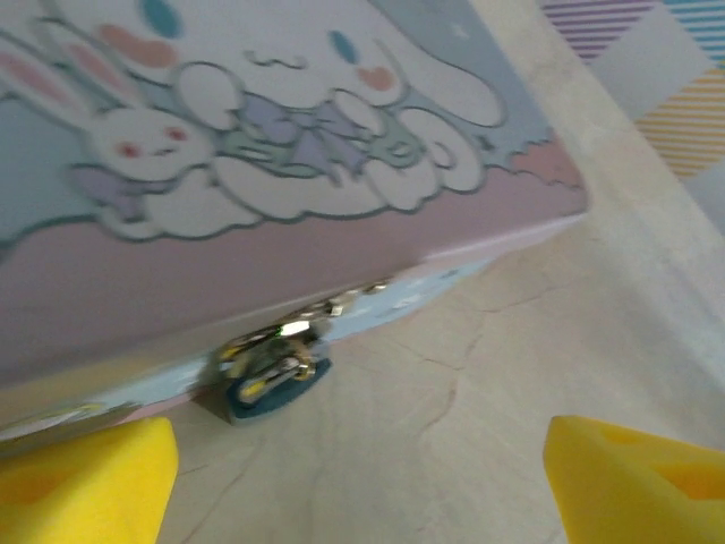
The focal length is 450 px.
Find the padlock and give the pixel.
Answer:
[272, 372]

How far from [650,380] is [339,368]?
0.642ft

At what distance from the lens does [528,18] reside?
1.427 ft

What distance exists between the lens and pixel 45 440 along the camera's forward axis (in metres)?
0.076

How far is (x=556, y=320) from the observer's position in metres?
0.218

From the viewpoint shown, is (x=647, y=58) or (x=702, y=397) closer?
(x=702, y=397)

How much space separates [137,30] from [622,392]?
246 mm

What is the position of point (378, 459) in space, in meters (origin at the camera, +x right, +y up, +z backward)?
(0.007, -0.056, -0.133)

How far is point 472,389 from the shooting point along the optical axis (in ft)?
0.546

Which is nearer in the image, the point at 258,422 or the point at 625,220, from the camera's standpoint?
the point at 258,422

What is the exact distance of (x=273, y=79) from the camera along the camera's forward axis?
7.0 centimetres

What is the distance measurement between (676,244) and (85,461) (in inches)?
16.96

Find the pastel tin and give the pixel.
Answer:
(340,261)

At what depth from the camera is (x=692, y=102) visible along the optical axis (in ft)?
1.568

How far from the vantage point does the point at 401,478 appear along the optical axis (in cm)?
13.4

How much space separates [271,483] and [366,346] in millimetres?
53

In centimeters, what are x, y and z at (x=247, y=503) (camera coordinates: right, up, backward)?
(-2.7, -5.6, -10.8)

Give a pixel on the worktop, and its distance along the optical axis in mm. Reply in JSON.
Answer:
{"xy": [487, 419], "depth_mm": 163}

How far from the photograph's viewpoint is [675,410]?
0.239 metres

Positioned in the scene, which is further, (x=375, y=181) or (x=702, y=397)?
(x=702, y=397)
